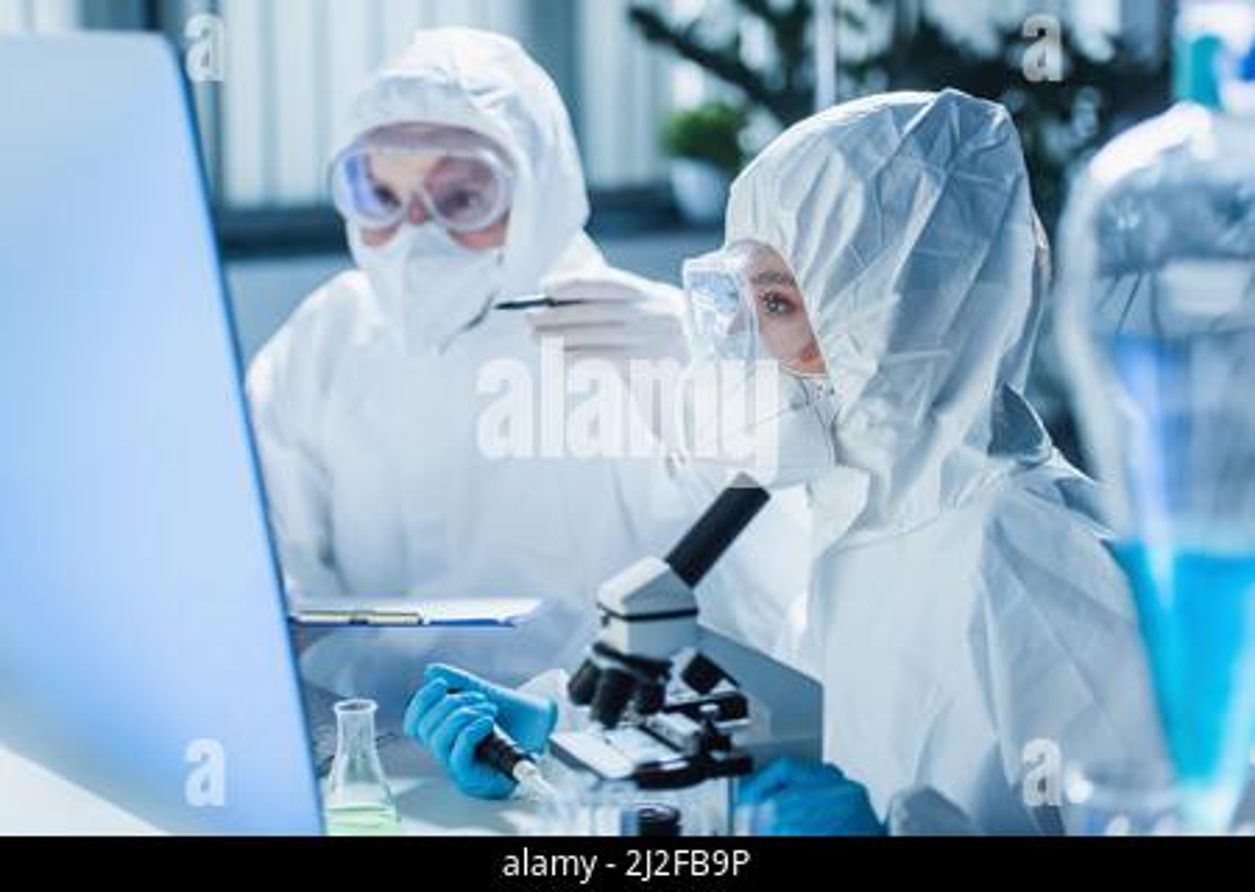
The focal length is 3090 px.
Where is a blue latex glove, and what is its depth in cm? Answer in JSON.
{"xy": [472, 723], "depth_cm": 263.9}
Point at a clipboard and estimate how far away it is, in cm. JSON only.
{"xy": [416, 614], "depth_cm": 283.0}
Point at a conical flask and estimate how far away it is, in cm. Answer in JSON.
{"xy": [358, 779], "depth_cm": 262.9}
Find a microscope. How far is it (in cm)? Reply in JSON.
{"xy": [679, 695], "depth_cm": 252.8}
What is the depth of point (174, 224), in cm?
215.9
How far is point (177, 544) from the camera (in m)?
2.223
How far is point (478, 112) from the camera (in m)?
3.658
